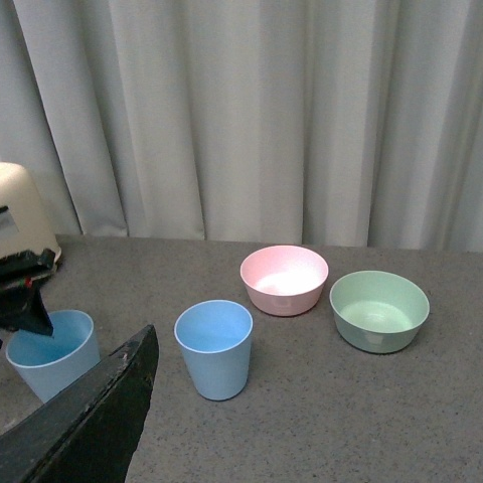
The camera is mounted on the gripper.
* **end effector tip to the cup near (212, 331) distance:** 35 centimetres
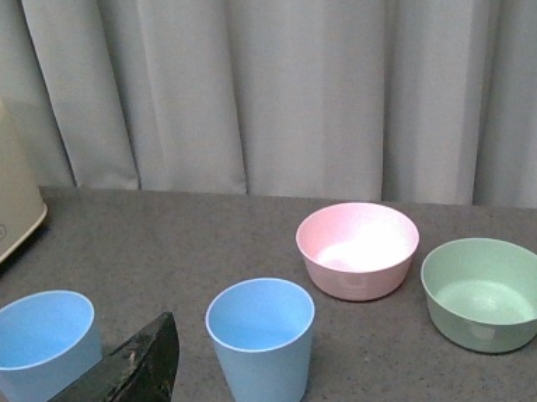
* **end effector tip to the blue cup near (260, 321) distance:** 35 centimetres
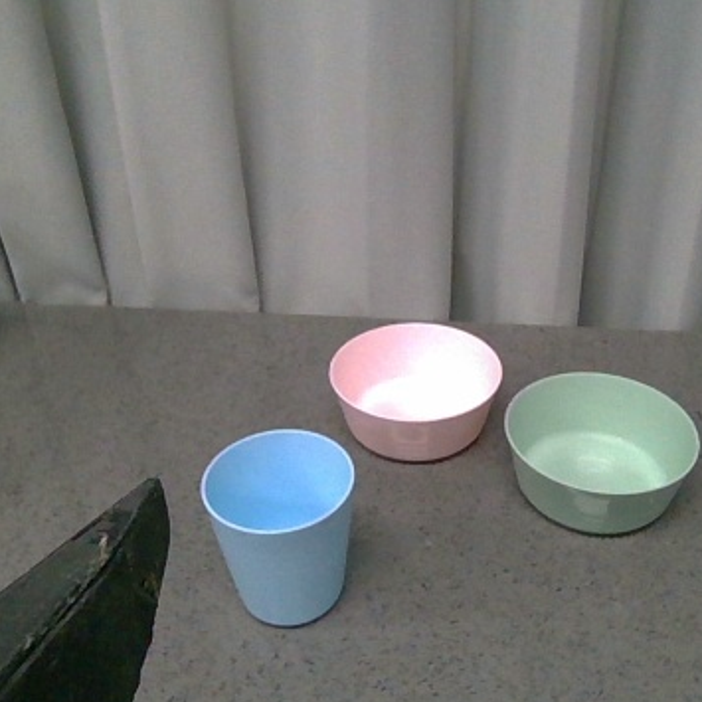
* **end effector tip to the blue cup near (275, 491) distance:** 35 centimetres
